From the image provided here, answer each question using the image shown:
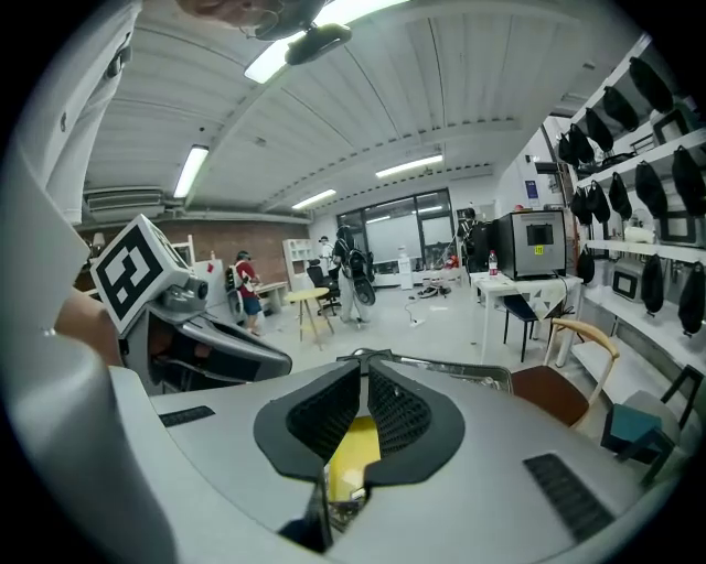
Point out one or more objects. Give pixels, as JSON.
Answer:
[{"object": "yellow box", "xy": [355, 451]}]

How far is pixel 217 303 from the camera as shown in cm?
245.2

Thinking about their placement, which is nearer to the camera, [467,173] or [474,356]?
[474,356]

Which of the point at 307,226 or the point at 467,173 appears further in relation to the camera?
the point at 307,226

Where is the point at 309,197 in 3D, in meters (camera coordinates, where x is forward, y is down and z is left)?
(3.345, -1.787, 1.163)

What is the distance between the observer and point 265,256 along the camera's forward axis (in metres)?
4.012

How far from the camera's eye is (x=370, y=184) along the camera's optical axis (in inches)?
154.47

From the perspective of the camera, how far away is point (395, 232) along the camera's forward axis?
4542mm

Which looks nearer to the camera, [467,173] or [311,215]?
[467,173]

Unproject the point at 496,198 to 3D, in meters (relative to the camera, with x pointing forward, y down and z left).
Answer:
(3.022, -1.870, -3.125)

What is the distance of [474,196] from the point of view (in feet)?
10.810

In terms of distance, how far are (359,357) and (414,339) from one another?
1521mm

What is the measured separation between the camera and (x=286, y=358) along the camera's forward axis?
0.429 feet

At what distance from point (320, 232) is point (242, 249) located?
2.510 m

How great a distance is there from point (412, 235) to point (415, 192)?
45.38 inches

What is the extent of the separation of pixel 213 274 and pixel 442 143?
468.8 cm

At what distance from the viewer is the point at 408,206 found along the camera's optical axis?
4230 millimetres

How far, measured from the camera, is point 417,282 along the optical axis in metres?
4.311
